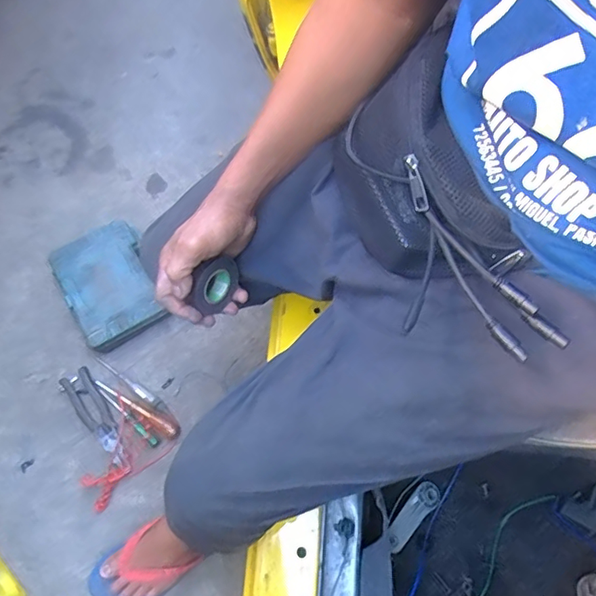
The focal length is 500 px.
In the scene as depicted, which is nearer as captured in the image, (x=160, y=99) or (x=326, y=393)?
(x=326, y=393)

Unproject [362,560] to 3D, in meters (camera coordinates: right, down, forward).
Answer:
(0.072, 0.294, 0.560)

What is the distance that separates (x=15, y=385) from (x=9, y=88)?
2.400 ft

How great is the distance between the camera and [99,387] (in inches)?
37.28

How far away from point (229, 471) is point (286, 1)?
0.497 meters

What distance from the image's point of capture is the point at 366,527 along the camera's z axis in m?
0.570

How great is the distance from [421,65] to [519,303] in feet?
0.680

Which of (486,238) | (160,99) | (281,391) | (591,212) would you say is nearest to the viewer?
(591,212)

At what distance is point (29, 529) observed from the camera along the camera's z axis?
862mm

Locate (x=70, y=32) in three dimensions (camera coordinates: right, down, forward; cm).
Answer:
(-56.8, -66.3, 125.0)

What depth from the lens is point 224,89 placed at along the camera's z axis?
4.011ft

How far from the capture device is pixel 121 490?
2.859ft

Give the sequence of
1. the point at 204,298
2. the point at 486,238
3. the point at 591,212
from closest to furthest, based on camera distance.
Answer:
the point at 591,212 < the point at 486,238 < the point at 204,298

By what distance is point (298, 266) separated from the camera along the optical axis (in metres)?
0.541

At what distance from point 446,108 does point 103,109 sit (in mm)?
1053

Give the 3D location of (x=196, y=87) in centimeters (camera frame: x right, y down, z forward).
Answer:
(-24.8, -51.6, 122.6)

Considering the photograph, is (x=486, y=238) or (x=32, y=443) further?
(x=32, y=443)

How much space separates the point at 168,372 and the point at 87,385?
0.154m

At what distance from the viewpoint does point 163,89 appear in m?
1.225

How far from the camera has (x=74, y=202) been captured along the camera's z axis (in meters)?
1.104

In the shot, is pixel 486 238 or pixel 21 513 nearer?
pixel 486 238

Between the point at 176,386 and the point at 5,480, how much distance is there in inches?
13.18

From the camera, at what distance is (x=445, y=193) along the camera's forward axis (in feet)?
1.221
